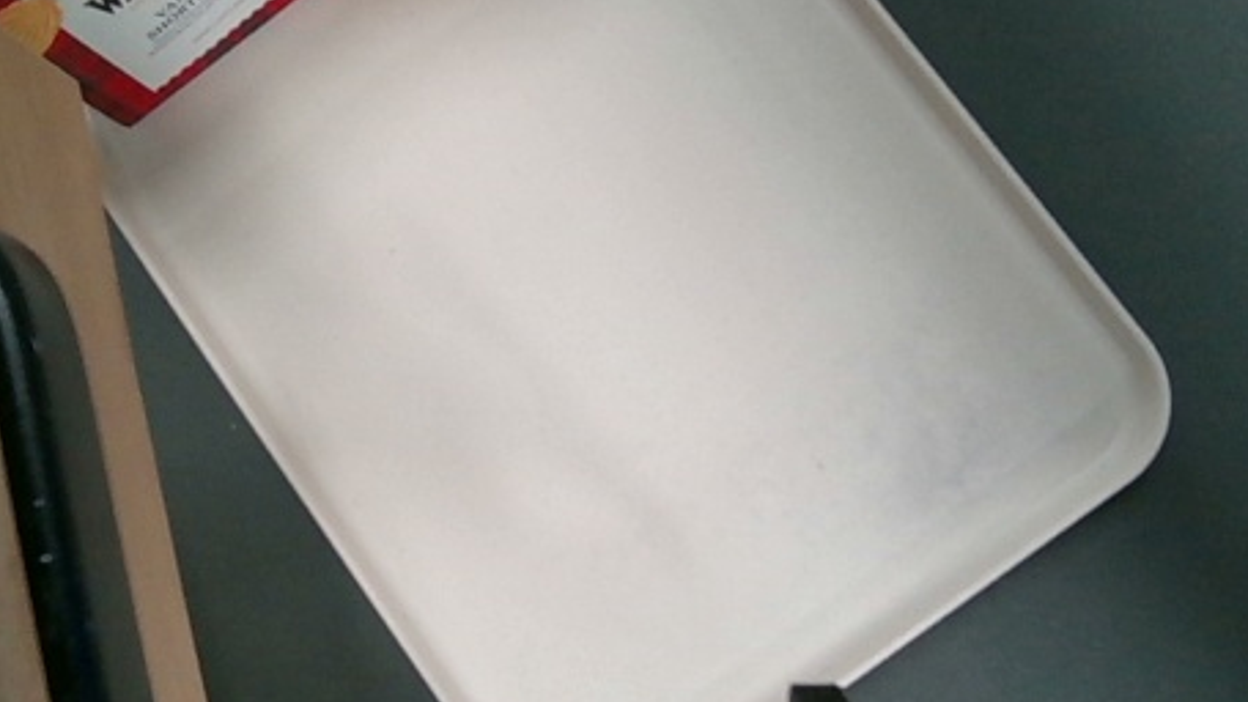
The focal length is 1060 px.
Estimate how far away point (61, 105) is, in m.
0.255
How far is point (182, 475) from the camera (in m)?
0.391
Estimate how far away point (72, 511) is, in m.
0.117
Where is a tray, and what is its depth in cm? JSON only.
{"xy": [648, 327], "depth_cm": 37.7}
